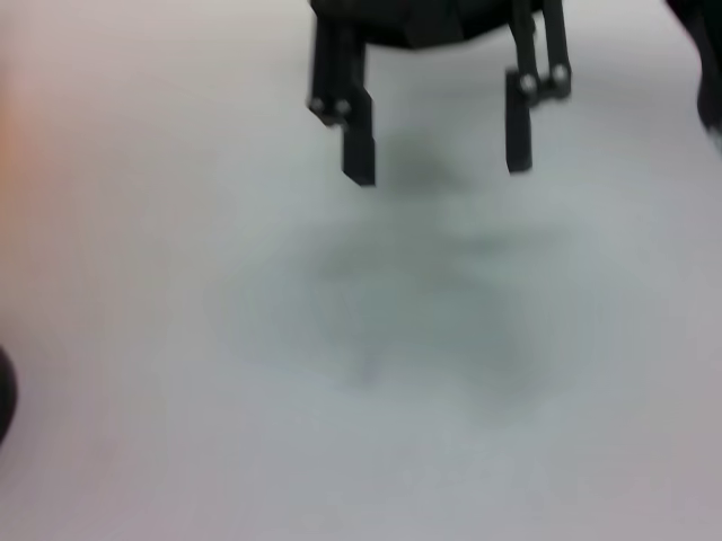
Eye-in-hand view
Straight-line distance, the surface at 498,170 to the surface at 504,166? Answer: I'd say 5 mm.
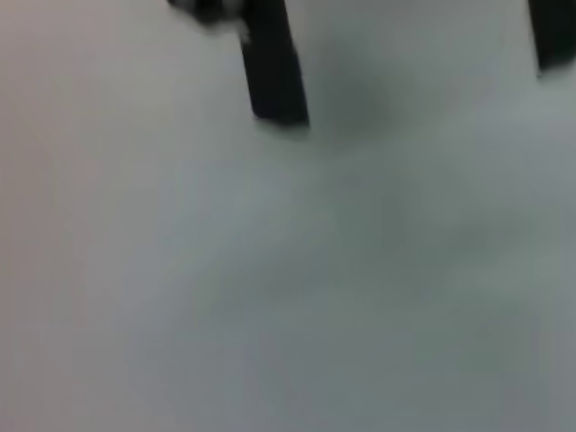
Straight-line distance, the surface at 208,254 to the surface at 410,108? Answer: I'd say 82 mm.
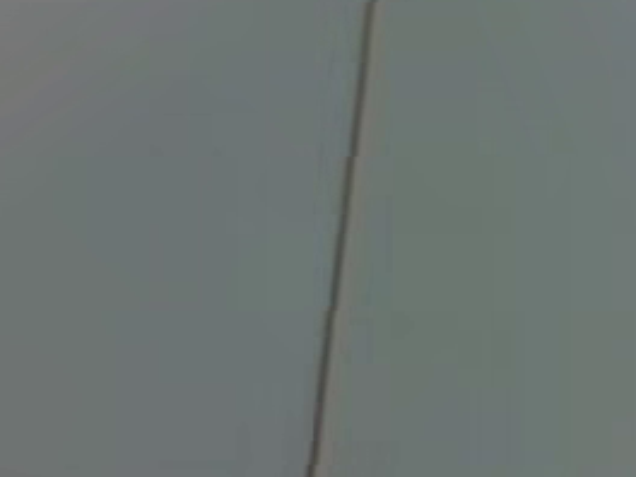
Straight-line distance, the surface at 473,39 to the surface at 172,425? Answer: I'd say 238 mm.
